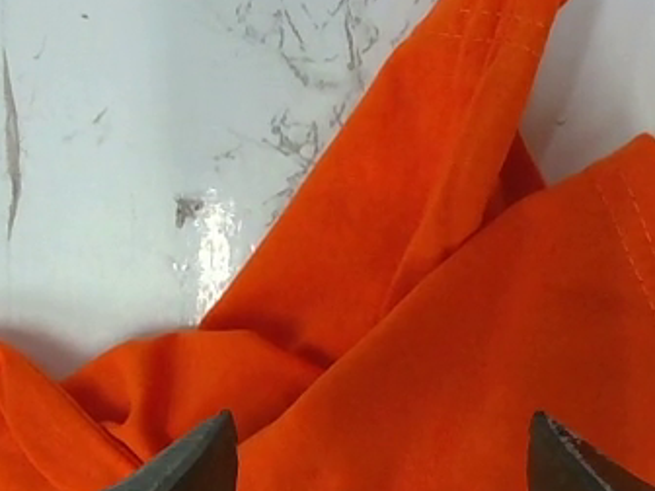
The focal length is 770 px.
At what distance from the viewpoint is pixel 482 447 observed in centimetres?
17.8

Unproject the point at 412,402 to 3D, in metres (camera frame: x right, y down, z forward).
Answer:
(0.021, 0.038, 0.181)

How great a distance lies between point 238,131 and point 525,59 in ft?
0.269

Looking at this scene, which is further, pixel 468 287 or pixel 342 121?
pixel 342 121

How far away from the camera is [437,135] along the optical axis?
0.197 meters

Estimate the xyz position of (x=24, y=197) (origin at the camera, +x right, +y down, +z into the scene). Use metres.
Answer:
(-0.088, -0.013, 0.233)

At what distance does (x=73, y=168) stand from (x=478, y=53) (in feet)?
0.394

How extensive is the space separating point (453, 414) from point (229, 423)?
60 mm

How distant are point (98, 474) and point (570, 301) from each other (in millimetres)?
133

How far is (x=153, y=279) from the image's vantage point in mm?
228

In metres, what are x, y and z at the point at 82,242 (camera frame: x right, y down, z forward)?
(-0.071, 0.000, 0.231)

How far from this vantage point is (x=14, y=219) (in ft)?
0.768

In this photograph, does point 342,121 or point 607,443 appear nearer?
point 607,443

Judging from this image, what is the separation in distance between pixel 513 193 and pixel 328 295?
0.185 ft

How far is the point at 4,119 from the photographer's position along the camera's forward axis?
0.760 feet

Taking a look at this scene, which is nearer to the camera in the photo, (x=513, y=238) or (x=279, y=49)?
(x=513, y=238)

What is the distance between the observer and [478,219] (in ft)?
0.608

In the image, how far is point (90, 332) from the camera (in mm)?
233

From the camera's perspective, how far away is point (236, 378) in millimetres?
207

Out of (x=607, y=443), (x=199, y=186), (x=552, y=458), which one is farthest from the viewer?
(x=199, y=186)

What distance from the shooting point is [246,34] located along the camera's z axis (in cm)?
21.6

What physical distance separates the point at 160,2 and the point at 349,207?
0.077 meters

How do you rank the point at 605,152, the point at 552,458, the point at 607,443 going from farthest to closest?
the point at 605,152 → the point at 607,443 → the point at 552,458
